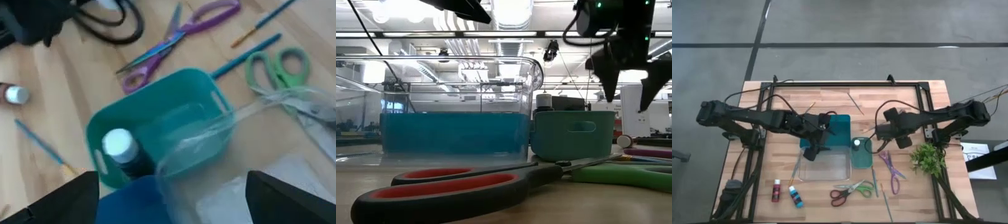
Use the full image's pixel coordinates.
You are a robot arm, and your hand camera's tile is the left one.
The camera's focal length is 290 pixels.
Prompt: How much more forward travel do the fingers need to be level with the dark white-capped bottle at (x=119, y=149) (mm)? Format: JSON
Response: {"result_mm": 145}

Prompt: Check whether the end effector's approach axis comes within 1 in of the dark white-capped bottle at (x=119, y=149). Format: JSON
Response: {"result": false}

